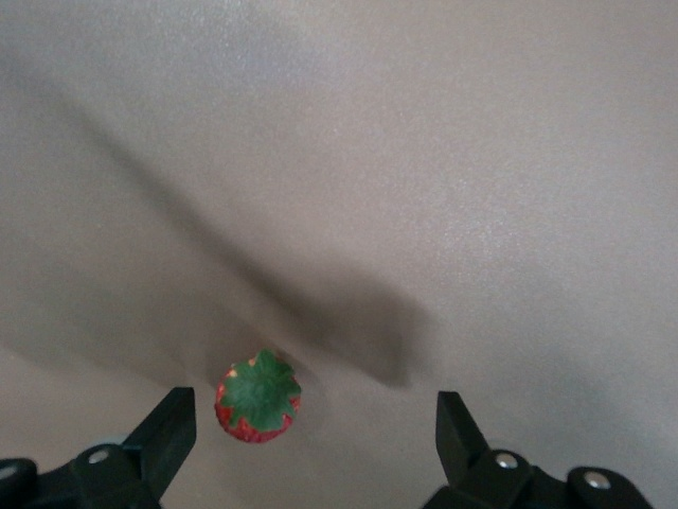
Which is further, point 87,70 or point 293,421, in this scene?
point 293,421

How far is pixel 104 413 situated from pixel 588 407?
0.201m

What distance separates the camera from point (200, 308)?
0.156 m

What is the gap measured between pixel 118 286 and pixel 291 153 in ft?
0.270

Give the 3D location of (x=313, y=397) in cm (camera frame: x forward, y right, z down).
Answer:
(16.7, -1.2, 5.6)

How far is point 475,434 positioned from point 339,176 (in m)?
0.094

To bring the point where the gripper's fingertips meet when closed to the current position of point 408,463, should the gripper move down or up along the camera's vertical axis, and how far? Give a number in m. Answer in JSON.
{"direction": "down", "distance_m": 0.026}

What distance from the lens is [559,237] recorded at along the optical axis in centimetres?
15.4

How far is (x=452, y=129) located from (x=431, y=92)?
0.048 ft

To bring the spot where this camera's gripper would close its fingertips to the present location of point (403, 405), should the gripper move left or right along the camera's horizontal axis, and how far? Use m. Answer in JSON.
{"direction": "right", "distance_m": 0.035}

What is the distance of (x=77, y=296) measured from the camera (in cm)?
15.4

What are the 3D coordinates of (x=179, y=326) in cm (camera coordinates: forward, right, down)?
(15.8, -6.3, 2.6)

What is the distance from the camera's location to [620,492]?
9.2 cm

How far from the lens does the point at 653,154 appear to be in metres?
0.148

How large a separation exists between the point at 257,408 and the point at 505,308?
10.1cm

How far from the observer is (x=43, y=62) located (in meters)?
0.135

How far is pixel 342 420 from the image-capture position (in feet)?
0.558

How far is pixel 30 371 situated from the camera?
16.0 cm

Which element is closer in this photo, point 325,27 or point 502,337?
point 325,27

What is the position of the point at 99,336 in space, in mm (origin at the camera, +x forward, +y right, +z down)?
(158, -94, 30)

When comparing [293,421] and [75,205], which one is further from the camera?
[293,421]

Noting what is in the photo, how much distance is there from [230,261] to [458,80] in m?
0.103

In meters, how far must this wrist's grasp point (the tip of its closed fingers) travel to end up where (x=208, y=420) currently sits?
0.045

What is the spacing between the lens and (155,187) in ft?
0.476

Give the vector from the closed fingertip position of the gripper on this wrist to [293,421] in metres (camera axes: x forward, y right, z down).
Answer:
(0.005, -0.010, 0.005)
